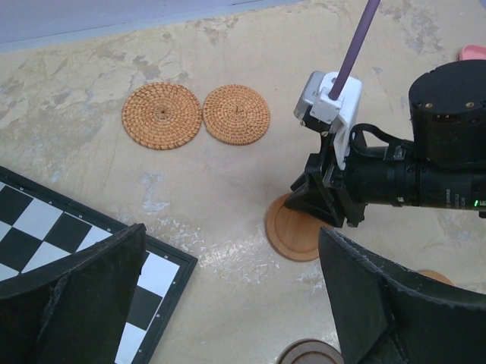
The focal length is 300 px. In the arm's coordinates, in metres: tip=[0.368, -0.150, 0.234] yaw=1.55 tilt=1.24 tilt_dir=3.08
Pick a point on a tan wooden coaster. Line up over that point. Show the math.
Tan wooden coaster: pixel (292, 230)
Going straight down, the gripper lands at: (215, 276)
Error right in the picture ≈ 0.095 m
Error up in the picture ≈ 0.056 m
Picture right, in the arm's axes = (cos(yaw), sin(yaw)) = (cos(1.55), sin(1.55)) = (0.021, 1.000)
Picture up, in the arm's axes = (-sin(yaw), cos(yaw)) = (-1.000, 0.021)
Move = error right × picture right + error up × picture up = 0.095 × (0.021, 1.000) + 0.056 × (-1.000, 0.021) = (-0.054, 0.096) m
Goal = tip + move = (0.368, -0.150) + (-0.054, 0.096) = (0.314, -0.054) m
Distance to move = √((-0.054)² + 0.096²) = 0.110 m
Lined up already (within 0.02 m)? 0.110 ≥ 0.02, so no
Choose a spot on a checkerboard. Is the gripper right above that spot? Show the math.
Checkerboard: pixel (46, 227)
Going straight down, the gripper lands at: (215, 276)
Error right in the picture ≈ -0.185 m
Error up in the picture ≈ 0.045 m
Picture right, in the arm's axes = (cos(yaw), sin(yaw)) = (cos(1.55), sin(1.55)) = (0.021, 1.000)
Picture up, in the arm's axes = (-sin(yaw), cos(yaw)) = (-1.000, 0.021)
Move = error right × picture right + error up × picture up = -0.185 × (0.021, 1.000) + 0.045 × (-1.000, 0.021) = (-0.049, -0.184) m
Goal = tip + move = (0.368, -0.150) + (-0.049, -0.184) = (0.319, -0.334) m
Distance to move = √((-0.049)² + (-0.184)²) = 0.190 m
Lined up (within 0.02 m)? 0.190 ≥ 0.02, so no
